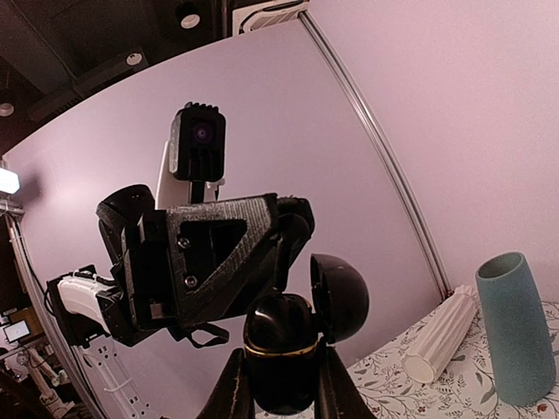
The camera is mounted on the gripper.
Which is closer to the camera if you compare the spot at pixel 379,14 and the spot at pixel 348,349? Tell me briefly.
Closer: the spot at pixel 379,14
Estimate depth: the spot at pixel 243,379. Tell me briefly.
I'd estimate 7.3 cm.
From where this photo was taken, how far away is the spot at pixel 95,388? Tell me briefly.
The depth is 59.4 cm.
